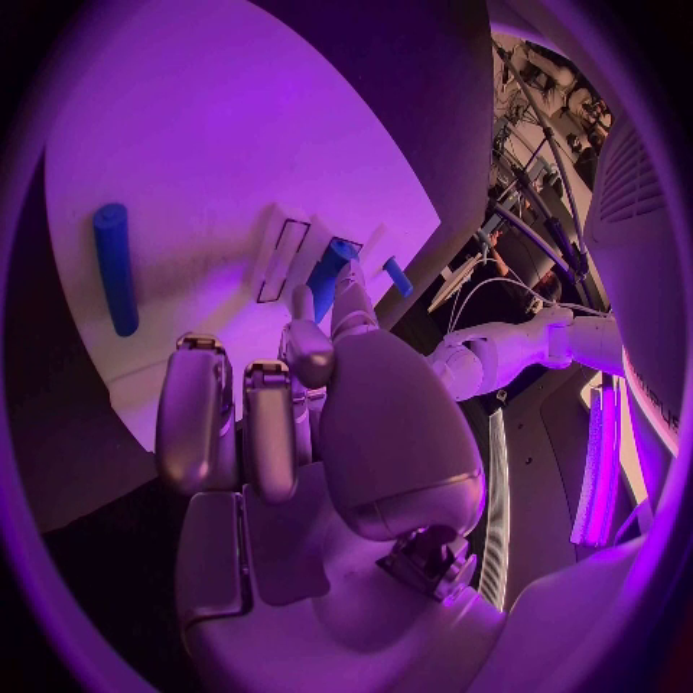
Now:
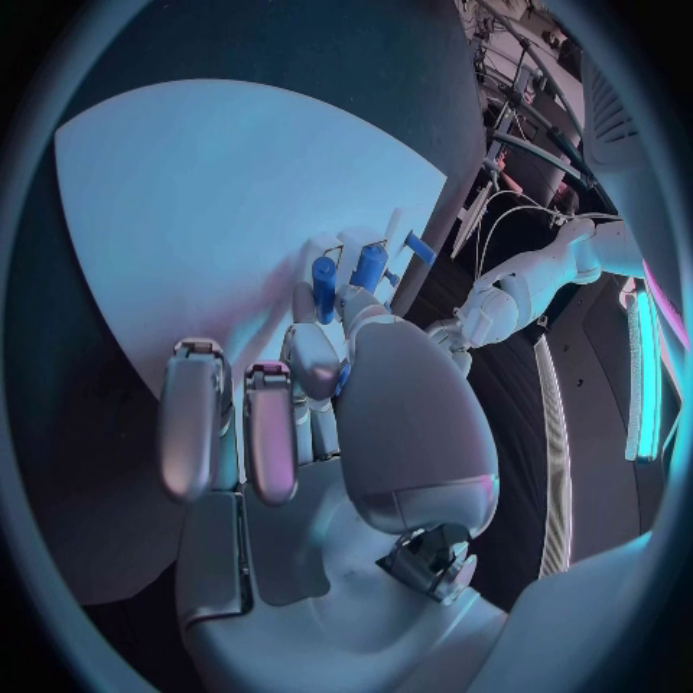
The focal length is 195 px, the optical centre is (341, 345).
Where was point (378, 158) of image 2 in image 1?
[374, 156]
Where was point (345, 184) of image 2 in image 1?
[331, 163]
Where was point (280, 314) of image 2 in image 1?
[226, 275]
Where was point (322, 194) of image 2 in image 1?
[302, 160]
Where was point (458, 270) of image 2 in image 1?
[431, 324]
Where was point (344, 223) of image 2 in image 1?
[320, 206]
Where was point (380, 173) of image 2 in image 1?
[372, 175]
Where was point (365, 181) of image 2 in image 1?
[354, 173]
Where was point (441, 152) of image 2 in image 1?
[441, 192]
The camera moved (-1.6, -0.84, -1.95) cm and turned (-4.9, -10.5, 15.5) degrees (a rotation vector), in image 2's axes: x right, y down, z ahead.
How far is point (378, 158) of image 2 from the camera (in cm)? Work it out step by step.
In image 1: (374, 156)
Lens distortion: too large to triangulate
Depth ~ 11.7 cm
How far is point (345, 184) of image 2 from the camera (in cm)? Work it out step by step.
In image 1: (331, 163)
Lens distortion: too large to triangulate
Depth ~ 11.1 cm
